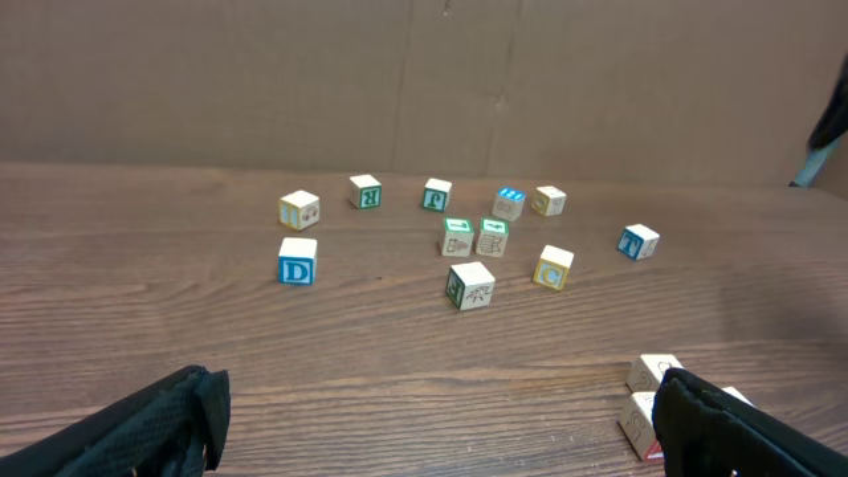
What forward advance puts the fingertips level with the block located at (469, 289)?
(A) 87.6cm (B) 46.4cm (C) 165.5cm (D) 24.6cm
(D)
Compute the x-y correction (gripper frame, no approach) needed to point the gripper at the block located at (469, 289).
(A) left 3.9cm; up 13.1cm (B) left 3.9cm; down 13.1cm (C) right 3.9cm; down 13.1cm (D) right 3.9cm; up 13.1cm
(C)
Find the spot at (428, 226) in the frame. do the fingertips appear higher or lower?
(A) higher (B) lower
(B)
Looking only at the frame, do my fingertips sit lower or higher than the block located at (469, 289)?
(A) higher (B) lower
(B)
